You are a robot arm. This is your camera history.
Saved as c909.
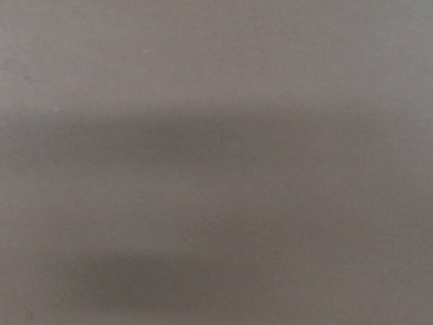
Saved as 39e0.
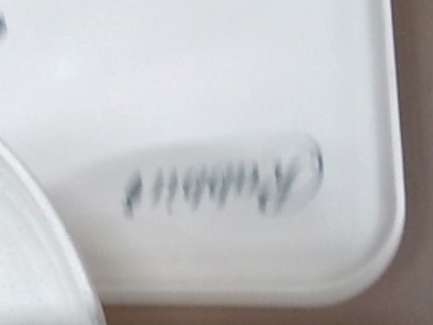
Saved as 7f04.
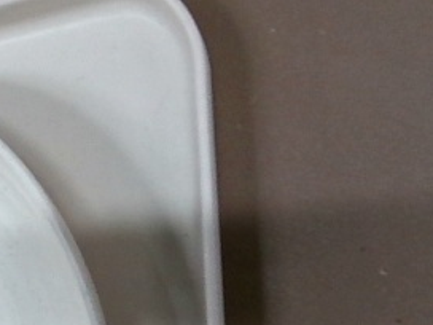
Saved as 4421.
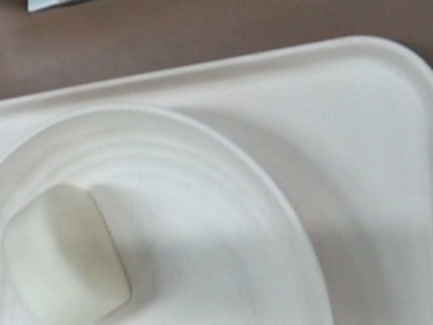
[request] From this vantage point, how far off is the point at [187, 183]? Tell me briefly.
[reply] Its depth is about 27.2cm.
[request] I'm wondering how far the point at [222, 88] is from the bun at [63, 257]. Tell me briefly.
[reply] Just about 10.0cm.
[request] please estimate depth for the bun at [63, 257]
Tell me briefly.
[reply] The bun at [63, 257] sits about 25.3cm away.
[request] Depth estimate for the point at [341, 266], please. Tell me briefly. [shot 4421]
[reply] Approximately 23.9cm.
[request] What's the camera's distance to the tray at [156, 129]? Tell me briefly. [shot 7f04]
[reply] Its depth is about 17.4cm.
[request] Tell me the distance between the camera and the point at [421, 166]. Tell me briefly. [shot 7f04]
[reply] Estimated at 15.1cm.
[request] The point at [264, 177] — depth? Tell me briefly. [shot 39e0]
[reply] It's roughly 24.1cm from the lens.
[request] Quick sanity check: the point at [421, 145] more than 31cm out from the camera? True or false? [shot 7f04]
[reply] false
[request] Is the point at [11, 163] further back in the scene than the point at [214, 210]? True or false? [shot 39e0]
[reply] false
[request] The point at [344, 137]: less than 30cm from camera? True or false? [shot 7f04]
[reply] true
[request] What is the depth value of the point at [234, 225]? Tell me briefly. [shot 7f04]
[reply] About 16.6cm from the camera.
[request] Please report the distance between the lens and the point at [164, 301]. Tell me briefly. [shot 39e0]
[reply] Maybe 24.6cm.
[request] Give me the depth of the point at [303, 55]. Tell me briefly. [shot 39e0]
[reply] Close to 24.8cm.
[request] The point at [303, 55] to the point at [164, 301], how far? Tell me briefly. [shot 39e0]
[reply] Estimated: 11.2cm.
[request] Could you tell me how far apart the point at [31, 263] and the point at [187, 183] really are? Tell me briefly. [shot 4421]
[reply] approx 7.5cm
